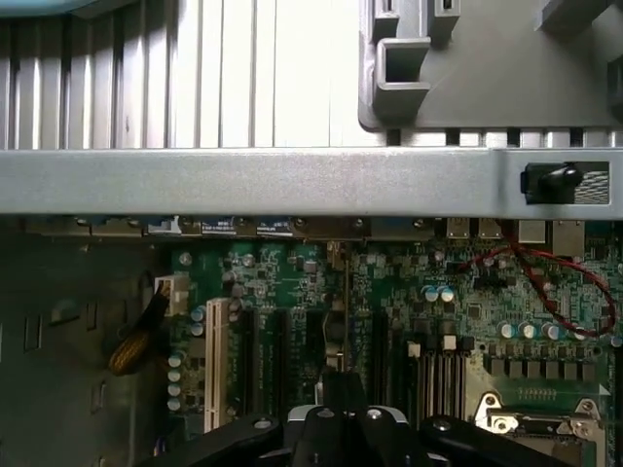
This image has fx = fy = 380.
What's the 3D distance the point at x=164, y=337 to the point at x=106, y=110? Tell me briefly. 16.9 cm
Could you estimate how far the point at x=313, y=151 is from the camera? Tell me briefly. About 9.1 cm.
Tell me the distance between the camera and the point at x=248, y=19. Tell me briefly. That's 27.4 cm.
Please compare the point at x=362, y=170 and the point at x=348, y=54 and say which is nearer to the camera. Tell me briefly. That would be the point at x=362, y=170.
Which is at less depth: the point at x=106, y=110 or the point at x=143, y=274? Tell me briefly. Closer: the point at x=143, y=274
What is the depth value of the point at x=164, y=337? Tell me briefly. That's 24.8 cm.
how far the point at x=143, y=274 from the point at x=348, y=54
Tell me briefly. About 20.1 cm, straight-line.
